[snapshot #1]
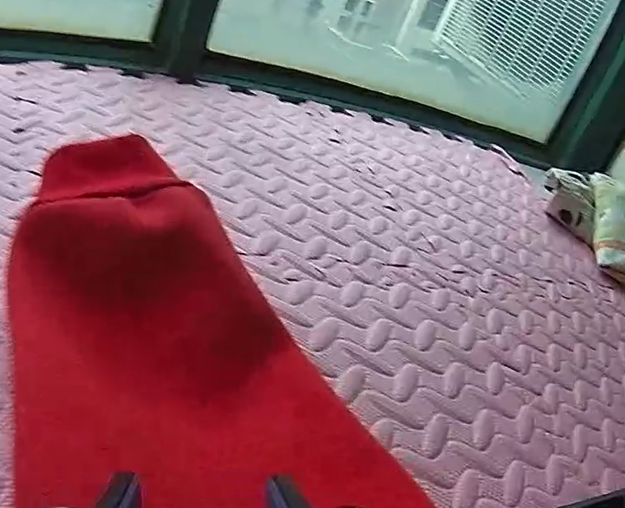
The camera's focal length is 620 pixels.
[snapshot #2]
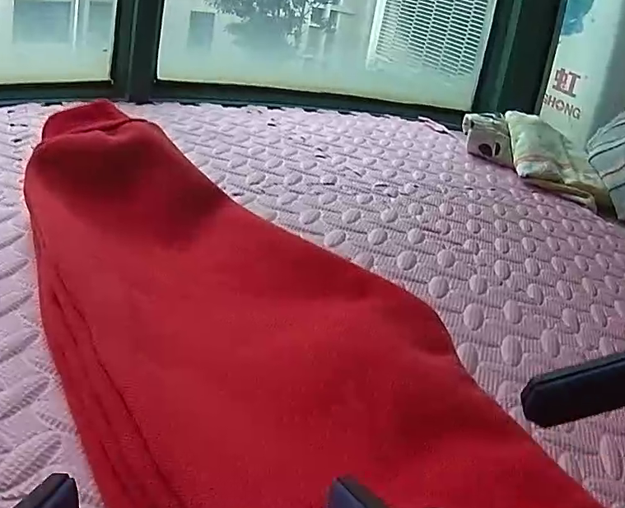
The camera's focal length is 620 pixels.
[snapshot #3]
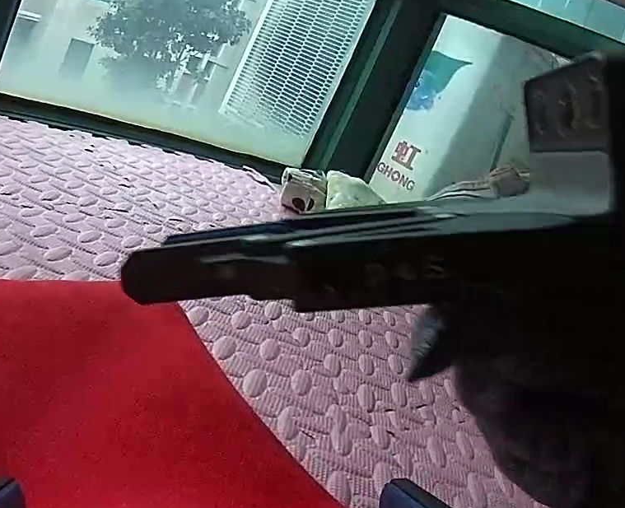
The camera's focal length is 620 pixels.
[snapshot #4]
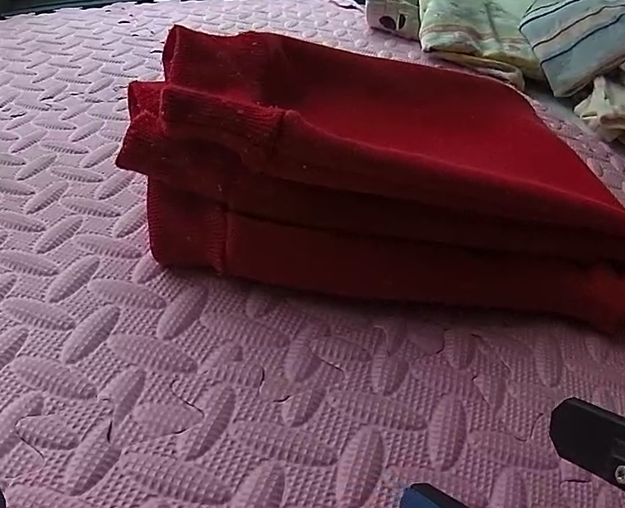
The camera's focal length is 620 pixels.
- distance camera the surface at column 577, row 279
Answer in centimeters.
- 26.6 cm
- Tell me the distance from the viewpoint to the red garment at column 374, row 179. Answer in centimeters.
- 23.5 cm
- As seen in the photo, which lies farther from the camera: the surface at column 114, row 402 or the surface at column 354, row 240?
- the surface at column 354, row 240
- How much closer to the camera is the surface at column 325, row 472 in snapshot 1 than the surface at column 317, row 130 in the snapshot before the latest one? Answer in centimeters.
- 86.2 cm
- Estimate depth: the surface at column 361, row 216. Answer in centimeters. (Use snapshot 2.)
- 48.9 cm
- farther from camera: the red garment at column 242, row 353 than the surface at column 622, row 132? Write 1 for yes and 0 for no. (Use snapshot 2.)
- 0
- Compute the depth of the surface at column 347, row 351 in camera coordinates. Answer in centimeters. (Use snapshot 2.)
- 24.7 cm
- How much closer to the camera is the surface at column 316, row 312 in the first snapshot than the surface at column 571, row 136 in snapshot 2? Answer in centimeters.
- 84.2 cm
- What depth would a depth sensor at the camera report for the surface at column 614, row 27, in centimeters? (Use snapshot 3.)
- 79.9 cm
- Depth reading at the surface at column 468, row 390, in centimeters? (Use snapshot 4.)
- 22.9 cm
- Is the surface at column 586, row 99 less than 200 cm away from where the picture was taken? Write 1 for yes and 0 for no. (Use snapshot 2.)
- 1
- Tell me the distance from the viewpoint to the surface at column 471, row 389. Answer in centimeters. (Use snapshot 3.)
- 21.4 cm
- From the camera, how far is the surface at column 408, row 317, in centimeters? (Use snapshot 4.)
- 26.0 cm
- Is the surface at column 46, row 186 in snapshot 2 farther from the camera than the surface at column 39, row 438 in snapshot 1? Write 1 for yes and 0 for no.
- 1
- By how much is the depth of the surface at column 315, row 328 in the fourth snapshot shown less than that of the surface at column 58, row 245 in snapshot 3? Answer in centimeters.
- 16.3 cm
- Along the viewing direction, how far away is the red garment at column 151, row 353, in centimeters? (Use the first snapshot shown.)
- 24.4 cm
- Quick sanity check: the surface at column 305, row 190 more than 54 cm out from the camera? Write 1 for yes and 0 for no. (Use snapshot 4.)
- 0
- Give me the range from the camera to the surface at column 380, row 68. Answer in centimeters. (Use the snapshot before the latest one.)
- 103.7 cm
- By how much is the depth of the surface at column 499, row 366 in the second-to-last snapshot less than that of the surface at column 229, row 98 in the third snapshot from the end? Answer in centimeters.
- 60.4 cm
